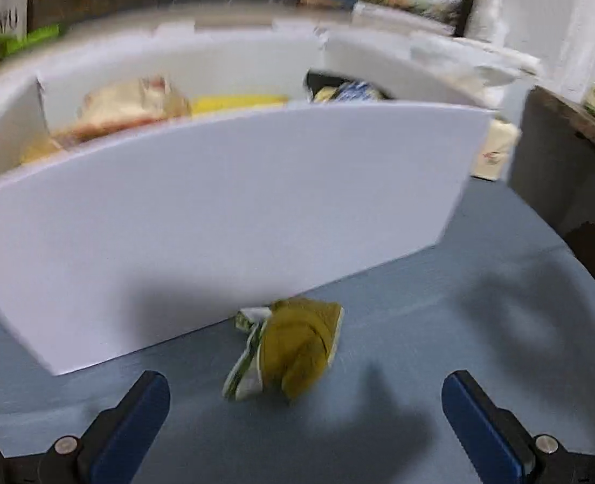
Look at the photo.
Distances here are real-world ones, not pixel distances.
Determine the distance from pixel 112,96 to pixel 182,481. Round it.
about 20 centimetres
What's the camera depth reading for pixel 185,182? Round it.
about 11 centimetres
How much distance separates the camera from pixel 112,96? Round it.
about 16 centimetres
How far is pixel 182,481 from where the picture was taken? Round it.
about 12 centimetres
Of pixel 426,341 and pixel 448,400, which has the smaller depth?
pixel 448,400
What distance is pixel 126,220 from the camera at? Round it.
about 11 centimetres
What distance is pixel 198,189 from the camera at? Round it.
about 12 centimetres
